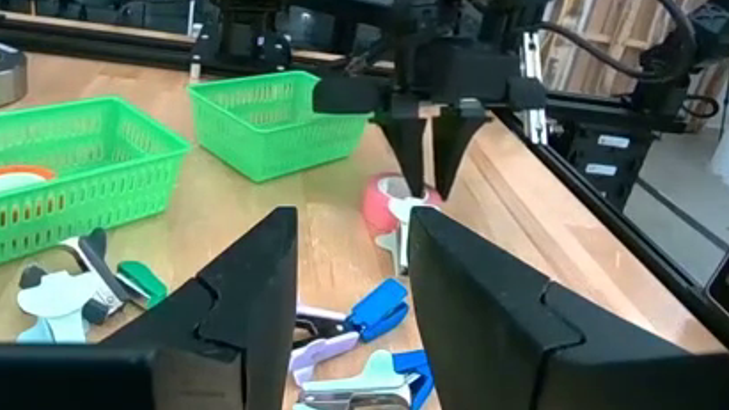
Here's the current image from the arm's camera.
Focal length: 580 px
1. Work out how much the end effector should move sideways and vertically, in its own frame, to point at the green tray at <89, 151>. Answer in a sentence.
It's 18.5 cm left and 12.3 cm down.
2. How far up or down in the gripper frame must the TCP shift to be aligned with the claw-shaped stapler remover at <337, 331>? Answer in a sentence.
Go 16.6 cm down.
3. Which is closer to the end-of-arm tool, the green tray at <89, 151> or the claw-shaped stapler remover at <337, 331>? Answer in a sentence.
Go with the claw-shaped stapler remover.
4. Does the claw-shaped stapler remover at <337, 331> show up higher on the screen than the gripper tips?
No.
